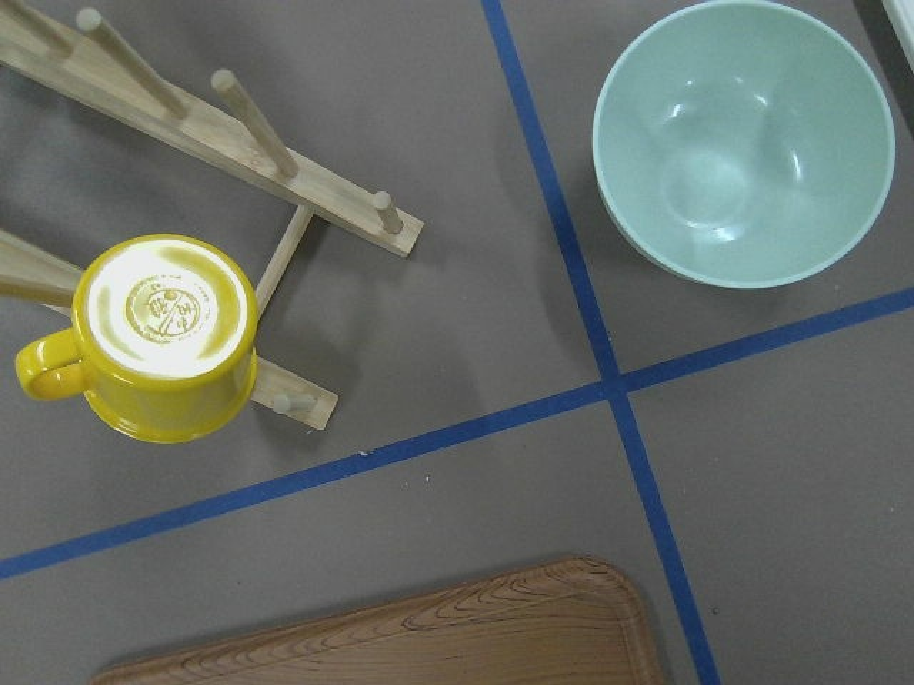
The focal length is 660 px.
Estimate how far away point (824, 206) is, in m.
0.312
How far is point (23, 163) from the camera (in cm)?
36.8
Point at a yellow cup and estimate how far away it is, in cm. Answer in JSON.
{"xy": [157, 350], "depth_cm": 24.6}
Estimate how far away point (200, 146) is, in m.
0.325
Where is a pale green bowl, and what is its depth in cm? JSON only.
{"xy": [744, 134], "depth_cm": 33.6}
